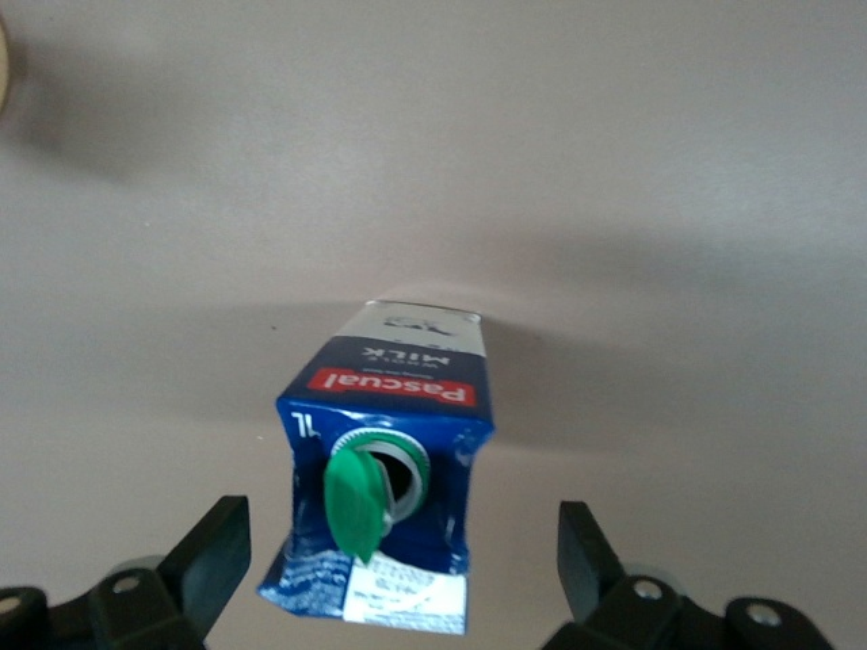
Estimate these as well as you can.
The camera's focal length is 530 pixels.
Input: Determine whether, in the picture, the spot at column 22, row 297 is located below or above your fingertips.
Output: above
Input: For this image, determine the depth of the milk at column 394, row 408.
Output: 17 cm
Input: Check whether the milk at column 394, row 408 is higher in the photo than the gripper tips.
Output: yes
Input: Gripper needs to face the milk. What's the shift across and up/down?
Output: left 0 cm, up 4 cm
